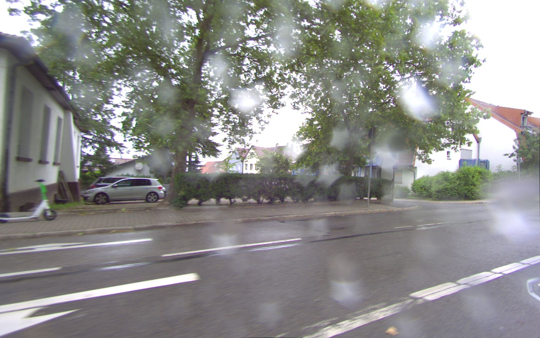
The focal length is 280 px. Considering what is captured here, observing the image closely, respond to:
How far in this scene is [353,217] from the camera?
946 centimetres

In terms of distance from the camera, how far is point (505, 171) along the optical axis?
28668 millimetres

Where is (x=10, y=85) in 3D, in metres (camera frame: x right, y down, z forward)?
(-7.97, -2.52, 8.45)

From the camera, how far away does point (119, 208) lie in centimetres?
948

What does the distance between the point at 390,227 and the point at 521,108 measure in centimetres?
3550

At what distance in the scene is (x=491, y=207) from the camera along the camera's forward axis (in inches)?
530

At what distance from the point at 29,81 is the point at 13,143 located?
8.63 feet

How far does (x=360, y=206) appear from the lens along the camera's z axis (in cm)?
1231

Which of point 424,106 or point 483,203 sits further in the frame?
point 483,203

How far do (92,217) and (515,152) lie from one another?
34357 millimetres

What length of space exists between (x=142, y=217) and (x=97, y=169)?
105 feet

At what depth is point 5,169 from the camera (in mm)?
8388

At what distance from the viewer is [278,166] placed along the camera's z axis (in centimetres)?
2749

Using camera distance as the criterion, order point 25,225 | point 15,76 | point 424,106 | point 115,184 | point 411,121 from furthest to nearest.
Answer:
point 115,184 → point 411,121 → point 424,106 → point 15,76 → point 25,225

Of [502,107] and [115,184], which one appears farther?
[502,107]

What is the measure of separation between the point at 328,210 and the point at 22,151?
12.0 meters

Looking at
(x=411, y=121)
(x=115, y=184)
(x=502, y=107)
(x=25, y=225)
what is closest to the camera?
(x=25, y=225)

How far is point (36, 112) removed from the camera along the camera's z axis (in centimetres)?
1137

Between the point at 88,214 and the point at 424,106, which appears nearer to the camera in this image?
the point at 88,214

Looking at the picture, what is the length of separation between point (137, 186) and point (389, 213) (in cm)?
1341

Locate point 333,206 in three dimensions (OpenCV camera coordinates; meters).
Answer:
(2.68, 1.47, 12.20)

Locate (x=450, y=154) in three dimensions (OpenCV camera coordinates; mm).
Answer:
(20271, -1820, 31515)

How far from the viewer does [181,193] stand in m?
10.5
